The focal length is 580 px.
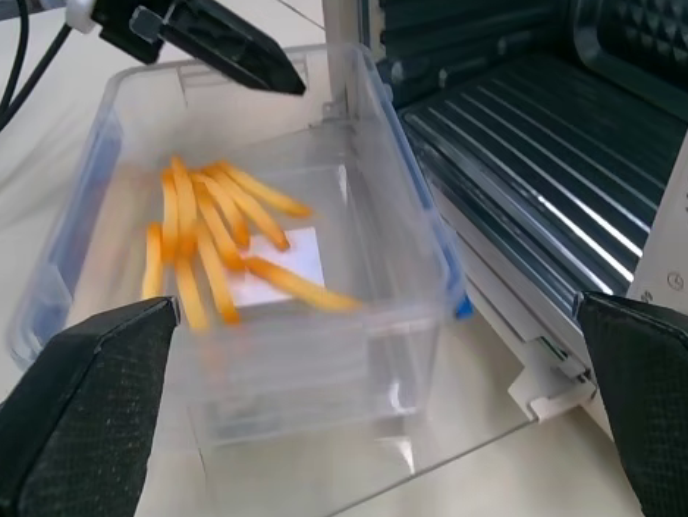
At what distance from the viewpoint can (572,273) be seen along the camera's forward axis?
0.870 feet

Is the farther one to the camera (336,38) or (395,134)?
(336,38)

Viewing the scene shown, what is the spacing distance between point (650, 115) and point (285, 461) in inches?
11.84

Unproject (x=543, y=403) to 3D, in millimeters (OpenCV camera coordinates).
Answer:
(77, 56, 222)

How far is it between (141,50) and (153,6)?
0.023 m

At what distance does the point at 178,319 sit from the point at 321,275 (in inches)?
7.62

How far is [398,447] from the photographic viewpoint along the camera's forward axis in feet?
0.792

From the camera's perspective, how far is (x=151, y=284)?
0.875 ft

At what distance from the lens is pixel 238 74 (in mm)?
311

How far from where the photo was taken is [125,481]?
3.05 inches

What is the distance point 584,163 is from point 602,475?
0.175 meters

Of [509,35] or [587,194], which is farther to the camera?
[509,35]

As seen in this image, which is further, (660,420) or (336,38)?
(336,38)

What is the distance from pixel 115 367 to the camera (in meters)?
0.076

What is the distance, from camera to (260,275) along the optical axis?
274 mm

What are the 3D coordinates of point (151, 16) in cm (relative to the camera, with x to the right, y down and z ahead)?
(-9.4, -11.8, 28.4)

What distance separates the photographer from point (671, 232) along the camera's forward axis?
17.2 cm

